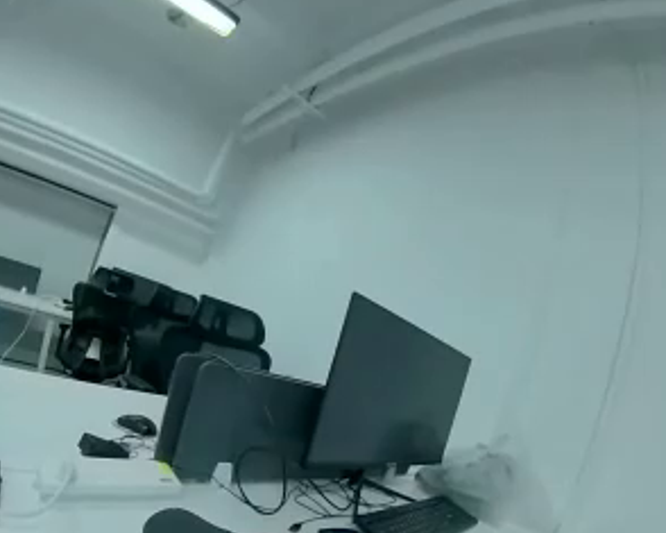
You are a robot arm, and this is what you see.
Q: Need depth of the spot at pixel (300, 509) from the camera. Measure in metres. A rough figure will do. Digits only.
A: 0.6
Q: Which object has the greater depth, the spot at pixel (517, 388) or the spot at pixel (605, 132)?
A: spot at pixel (605, 132)
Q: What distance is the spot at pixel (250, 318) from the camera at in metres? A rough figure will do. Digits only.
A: 1.5
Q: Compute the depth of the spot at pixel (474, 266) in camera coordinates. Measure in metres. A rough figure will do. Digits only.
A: 1.4
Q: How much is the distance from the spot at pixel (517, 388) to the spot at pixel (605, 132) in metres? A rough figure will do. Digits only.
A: 1.2
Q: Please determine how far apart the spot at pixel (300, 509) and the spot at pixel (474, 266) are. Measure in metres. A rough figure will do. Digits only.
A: 1.2
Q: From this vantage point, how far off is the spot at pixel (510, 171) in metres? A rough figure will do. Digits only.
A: 1.5
